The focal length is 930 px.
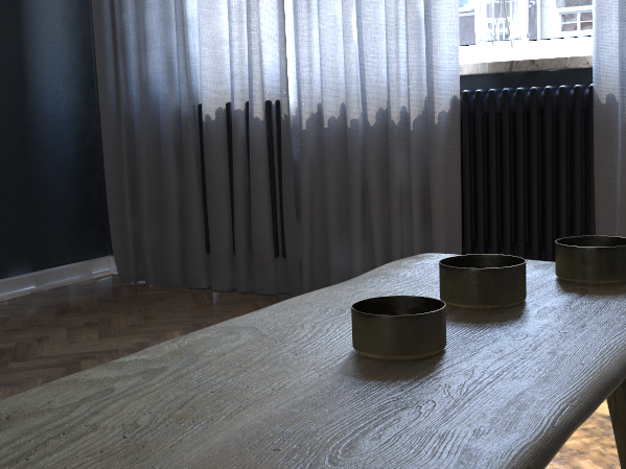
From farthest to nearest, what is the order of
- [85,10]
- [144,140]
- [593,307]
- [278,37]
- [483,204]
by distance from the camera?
[85,10] > [144,140] > [278,37] > [483,204] > [593,307]

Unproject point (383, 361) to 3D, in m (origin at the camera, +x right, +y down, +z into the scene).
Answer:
(0.05, 0.08, 0.60)

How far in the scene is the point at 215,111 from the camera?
358 cm

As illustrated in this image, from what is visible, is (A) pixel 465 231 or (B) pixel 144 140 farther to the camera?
(B) pixel 144 140

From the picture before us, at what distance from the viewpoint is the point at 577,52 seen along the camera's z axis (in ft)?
10.5

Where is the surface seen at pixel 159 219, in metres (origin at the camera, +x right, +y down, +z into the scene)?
(-0.64, -0.06, 3.85)

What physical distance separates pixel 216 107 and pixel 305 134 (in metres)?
0.44

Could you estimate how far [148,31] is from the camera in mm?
3739

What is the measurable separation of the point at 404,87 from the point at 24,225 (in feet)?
5.60

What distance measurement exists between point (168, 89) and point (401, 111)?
104 centimetres

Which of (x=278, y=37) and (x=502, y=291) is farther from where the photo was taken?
(x=278, y=37)

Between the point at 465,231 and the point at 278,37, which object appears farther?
the point at 278,37

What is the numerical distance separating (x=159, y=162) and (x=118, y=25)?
587 millimetres

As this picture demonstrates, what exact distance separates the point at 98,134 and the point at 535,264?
346cm

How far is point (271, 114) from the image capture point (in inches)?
137

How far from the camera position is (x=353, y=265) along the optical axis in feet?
10.8

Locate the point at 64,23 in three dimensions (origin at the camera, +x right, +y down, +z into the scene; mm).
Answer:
(-1065, -904, 3948)

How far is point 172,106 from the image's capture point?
3.70m

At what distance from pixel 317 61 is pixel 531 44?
76cm

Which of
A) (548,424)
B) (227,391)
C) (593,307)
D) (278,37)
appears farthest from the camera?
(278,37)

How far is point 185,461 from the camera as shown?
0.44m

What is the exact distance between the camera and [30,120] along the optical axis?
3.81 meters

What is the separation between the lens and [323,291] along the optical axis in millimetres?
834
